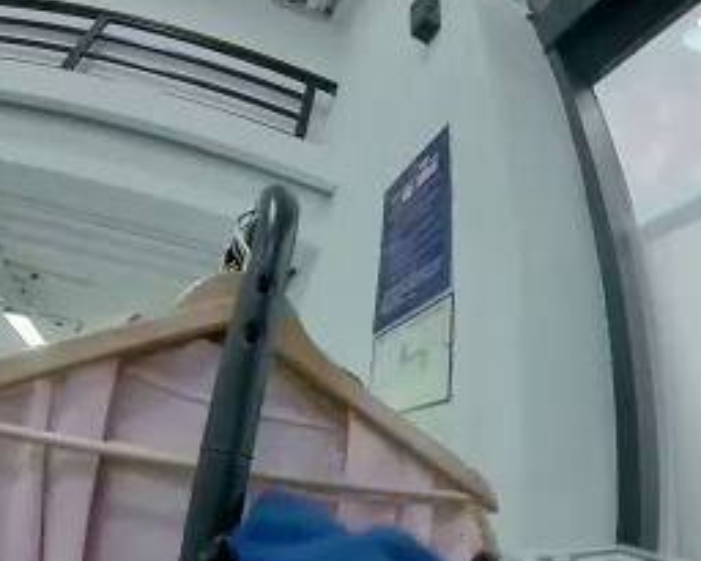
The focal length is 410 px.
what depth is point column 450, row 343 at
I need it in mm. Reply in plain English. That's 726mm.
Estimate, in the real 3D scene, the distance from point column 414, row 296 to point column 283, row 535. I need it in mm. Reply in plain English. Estimated: 787mm.
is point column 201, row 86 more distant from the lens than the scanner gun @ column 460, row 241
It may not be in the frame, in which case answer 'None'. None
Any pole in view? yep
